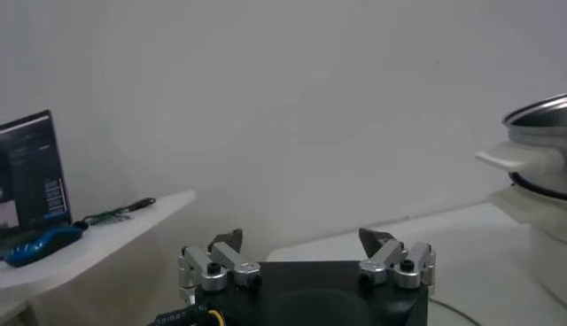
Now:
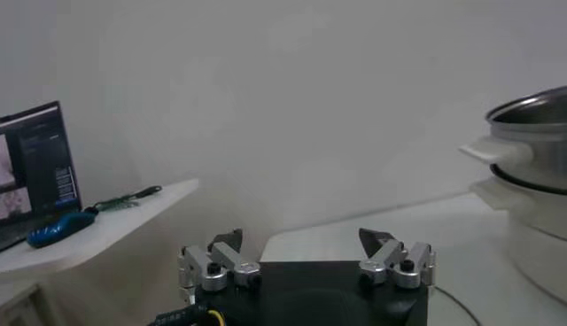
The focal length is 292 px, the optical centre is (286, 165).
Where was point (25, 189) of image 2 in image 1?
[12, 202]
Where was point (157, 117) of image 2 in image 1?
[153, 126]
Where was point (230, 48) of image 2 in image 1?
[229, 55]
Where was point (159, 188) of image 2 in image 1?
[152, 200]
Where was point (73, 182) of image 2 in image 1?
[64, 195]
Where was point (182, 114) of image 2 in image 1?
[178, 123]
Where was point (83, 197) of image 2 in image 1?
[73, 210]
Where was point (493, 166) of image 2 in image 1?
[513, 175]
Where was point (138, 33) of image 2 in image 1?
[134, 40]
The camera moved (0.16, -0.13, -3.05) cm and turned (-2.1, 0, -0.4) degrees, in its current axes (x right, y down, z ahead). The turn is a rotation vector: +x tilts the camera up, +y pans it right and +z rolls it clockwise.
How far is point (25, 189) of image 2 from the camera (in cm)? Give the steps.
Same point in image 1: (12, 202)
Lens distortion: small
Corrected for the turn = (12, 202) rotated by (2.1, 0, 0.4) degrees = (13, 189)
Parallax in x = 13 - 25 = -12 px
Pixels from centre = 13 - 286 = -273 px
Depth = (focal length × move right - pixels from centre × move ahead) / parallax = (292 × 0.16 - (-273) × (-3.05)) / (-12) = (46.72 - 832.65) / (-12) = -785.93 / (-12) = 65.5 cm
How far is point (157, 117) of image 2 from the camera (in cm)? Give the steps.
Same point in image 1: (153, 126)
Lens distortion: small
Corrected for the turn = (153, 126) rotated by (2.1, 0, 0.4) degrees = (153, 114)
Parallax in x = 153 - 157 = -4 px, too small to triangulate
Estimated depth ≈ 74.7 cm
